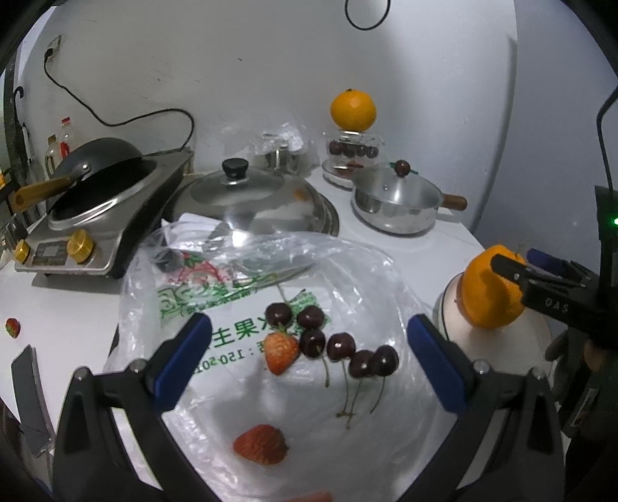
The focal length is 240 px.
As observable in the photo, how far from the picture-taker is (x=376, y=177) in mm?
385

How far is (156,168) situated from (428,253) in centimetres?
50.4

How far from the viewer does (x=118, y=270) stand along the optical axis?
25.8 centimetres

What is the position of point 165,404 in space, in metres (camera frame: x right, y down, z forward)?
(-0.051, 0.055, 0.059)

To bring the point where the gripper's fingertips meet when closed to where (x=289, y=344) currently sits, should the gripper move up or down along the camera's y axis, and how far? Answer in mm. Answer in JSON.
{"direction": "down", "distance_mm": 47}

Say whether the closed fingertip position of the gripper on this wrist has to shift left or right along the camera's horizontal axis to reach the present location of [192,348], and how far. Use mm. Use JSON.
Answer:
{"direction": "left", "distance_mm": 49}

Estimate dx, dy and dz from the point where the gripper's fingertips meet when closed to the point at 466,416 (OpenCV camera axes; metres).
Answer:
(0.047, 0.014, -0.086)

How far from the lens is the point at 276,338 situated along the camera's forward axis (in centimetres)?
19.4

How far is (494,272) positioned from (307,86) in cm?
55.5

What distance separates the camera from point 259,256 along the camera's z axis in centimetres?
24.4

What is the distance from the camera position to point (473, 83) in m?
0.453

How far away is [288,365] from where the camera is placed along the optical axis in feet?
0.630

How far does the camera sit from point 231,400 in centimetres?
16.9

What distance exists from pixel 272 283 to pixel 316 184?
0.312 meters

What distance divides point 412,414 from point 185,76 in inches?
29.87

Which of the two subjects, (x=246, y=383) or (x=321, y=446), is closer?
(x=321, y=446)

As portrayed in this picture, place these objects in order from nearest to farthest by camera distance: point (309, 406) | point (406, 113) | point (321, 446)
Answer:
point (321, 446)
point (309, 406)
point (406, 113)

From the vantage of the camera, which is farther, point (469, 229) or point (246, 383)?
point (469, 229)

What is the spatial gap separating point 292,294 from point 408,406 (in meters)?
0.175

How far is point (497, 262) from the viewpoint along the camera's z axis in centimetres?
17.1

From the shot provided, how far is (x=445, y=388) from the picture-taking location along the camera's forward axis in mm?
67

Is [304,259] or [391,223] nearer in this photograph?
[304,259]

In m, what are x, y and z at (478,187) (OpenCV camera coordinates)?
(0.627, -0.228, 0.685)

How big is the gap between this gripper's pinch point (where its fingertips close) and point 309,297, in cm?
13.6

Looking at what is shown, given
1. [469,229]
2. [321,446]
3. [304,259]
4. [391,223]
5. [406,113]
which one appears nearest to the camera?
[321,446]

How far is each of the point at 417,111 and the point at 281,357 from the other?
0.675 m

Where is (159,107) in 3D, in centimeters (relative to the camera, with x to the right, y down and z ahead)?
(-39.6, -38.1, 45.4)
